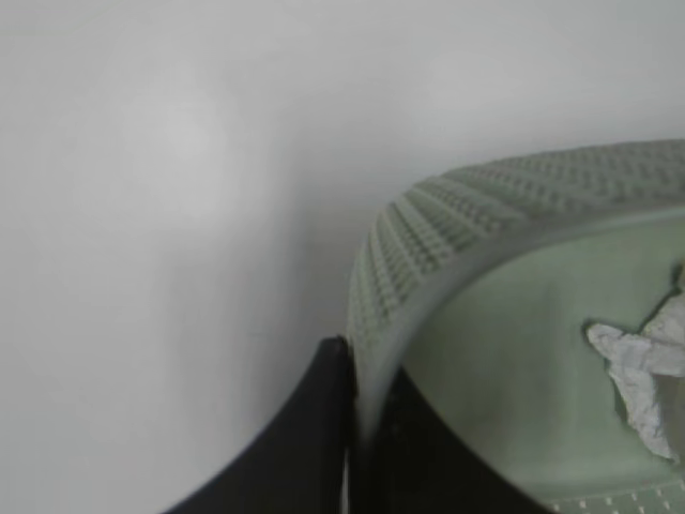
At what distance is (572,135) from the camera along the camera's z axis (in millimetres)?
235

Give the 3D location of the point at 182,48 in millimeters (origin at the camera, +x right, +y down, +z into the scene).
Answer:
(-66, -79, 215)

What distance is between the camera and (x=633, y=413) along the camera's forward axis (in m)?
0.207

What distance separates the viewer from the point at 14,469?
0.239 m

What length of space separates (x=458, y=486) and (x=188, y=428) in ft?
0.669

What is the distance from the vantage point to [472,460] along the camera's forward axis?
0.241ft

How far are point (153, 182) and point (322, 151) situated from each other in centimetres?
7.3

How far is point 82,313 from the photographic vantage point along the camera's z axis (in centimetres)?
23.0

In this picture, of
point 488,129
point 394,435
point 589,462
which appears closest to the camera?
point 394,435

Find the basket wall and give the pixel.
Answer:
(450, 220)

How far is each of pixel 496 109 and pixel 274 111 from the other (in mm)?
96

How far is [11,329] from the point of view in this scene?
0.228 metres

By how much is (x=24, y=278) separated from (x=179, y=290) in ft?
0.210

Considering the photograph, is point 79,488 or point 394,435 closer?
point 394,435

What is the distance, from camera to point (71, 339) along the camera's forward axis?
9.11 inches

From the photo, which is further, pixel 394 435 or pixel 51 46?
pixel 51 46

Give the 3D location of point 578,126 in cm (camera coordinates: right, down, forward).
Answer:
(10.3, -5.1, 23.4)

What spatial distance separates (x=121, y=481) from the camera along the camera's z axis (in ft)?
0.801
